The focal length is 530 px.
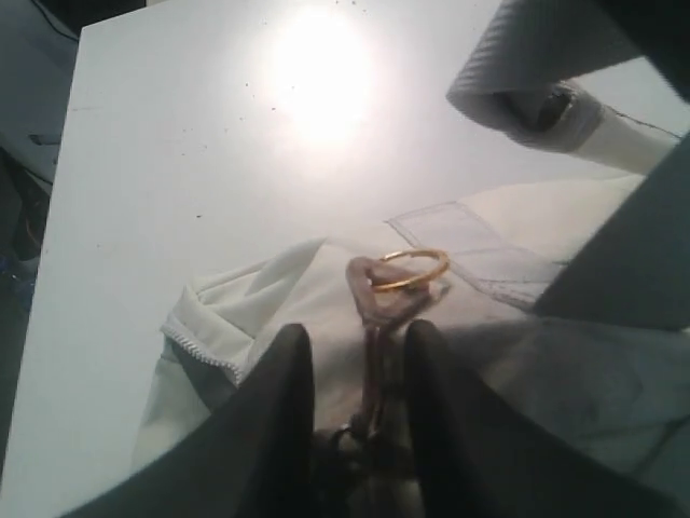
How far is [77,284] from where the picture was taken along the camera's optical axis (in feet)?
1.189

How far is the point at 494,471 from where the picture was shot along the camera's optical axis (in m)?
0.064

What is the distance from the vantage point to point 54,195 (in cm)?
43.9

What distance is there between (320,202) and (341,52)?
0.673 ft

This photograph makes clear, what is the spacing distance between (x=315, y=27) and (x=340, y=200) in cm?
26.9

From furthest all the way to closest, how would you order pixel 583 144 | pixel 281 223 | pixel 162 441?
pixel 281 223
pixel 162 441
pixel 583 144

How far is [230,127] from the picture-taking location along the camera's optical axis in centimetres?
46.0

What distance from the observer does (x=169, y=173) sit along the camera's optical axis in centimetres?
43.0

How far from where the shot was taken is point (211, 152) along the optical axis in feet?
1.443

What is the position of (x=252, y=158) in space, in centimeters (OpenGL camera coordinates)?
(-7.2, 6.1, -42.5)

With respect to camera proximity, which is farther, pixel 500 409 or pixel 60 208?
pixel 60 208

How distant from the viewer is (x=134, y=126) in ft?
1.604

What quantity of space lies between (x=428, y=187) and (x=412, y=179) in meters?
0.014

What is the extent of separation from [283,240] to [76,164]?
0.746 feet

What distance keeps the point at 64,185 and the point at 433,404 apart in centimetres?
44.0

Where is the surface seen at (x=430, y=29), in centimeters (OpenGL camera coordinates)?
(8.2, 19.3, -50.3)

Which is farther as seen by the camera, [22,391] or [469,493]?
[22,391]

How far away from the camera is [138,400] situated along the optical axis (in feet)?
0.957

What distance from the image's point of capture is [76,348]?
12.79 inches

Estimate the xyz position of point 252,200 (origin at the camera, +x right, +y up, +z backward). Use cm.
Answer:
(-6.6, 2.5, -38.9)

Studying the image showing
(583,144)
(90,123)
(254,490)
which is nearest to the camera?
(254,490)

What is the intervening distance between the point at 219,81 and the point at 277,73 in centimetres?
5.9
